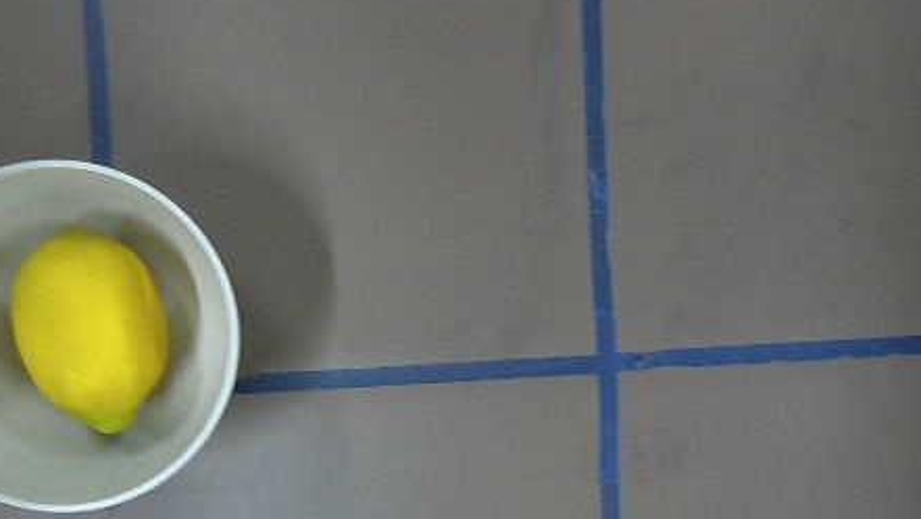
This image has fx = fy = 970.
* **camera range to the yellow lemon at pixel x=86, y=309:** 16.7 in.
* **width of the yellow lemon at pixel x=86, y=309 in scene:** 2.9 in.
